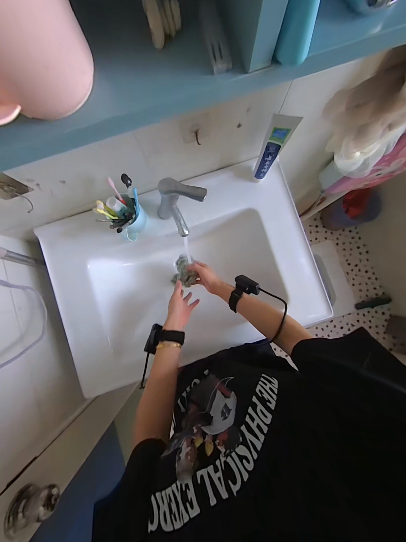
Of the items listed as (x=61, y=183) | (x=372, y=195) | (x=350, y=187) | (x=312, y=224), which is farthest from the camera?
(x=312, y=224)

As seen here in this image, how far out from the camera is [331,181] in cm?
74.4

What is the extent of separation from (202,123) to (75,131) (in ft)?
1.03

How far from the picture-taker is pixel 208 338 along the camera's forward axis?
0.66 meters

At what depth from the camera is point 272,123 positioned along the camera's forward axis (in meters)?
0.37

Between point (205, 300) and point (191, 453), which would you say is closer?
point (191, 453)

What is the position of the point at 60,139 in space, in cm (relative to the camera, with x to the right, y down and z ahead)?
(-10.4, -9.6, 14.5)

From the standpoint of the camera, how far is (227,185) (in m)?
0.57

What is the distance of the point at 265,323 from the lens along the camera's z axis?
0.46m

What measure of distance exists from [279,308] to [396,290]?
68.15 inches

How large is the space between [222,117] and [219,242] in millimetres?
355

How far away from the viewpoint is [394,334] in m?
1.29

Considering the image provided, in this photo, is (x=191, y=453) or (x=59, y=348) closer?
(x=191, y=453)

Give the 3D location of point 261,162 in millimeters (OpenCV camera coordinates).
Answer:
(142, -261, 478)

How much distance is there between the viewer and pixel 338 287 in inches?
53.75

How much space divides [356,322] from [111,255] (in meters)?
1.55

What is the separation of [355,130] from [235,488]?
0.48m

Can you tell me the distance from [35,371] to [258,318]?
0.57 meters

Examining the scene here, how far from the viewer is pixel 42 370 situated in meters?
0.52

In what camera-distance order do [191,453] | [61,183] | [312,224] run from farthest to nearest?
[312,224]
[61,183]
[191,453]

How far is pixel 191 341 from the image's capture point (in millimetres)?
664

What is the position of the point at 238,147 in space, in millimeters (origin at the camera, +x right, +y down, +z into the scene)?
(86, -298, 482)

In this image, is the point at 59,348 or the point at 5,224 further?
the point at 59,348
